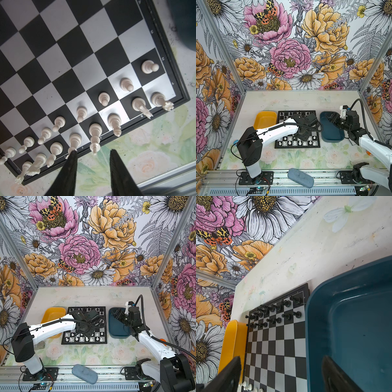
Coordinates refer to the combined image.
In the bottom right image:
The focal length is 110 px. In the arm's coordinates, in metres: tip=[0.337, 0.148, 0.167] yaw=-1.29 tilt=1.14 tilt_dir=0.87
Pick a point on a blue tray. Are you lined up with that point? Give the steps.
Blue tray: pixel (314, 314)
Going straight down, the gripper lands at: (349, 355)
Error right in the image ≈ -0.026 m
Error up in the image ≈ 0.063 m
Image right, in the arm's axes = (cos(yaw), sin(yaw)) = (cos(-1.29), sin(-1.29)) = (0.277, -0.961)
Image up, in the arm's axes = (-sin(yaw), cos(yaw)) = (0.961, 0.277)
Move = error right × image right + error up × image up = -0.026 × (0.277, -0.961) + 0.063 × (0.961, 0.277) = (0.053, 0.042) m
Goal = tip + move = (0.337, 0.148) + (0.053, 0.042) = (0.390, 0.190) m
Length of the move = √(0.053² + 0.042²) = 0.068 m
Lined up (within 0.02 m)? 0.068 ≥ 0.02, so no
